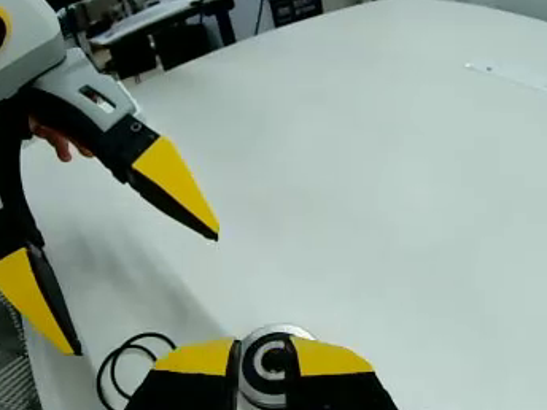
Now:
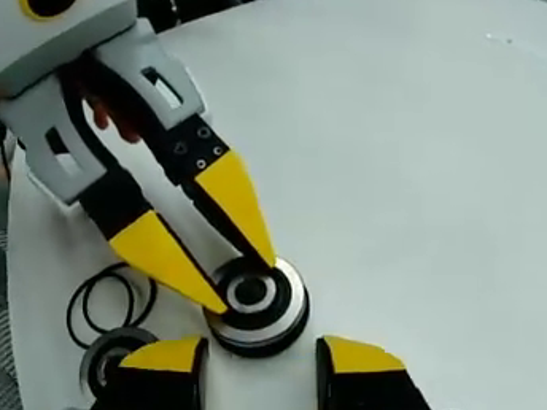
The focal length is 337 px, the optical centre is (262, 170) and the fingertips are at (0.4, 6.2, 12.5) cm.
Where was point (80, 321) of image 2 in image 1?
[109, 390]
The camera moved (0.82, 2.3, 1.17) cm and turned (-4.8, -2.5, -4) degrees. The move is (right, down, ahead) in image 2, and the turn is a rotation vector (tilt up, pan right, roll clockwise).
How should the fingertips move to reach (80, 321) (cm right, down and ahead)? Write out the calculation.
In image 1: (109, 390)
Lens distortion: too large to triangulate
Depth by eye ≈ 14.3 cm
Right of the camera ≈ -9.4 cm
Down from the camera ≈ 7.8 cm
Offset = (right, down, depth) − fingertips = (-9.4, 7.8, 14.3) − (0.4, 6.2, 12.5) = (-9.8, 1.6, 1.8) cm
Between the fingers? no
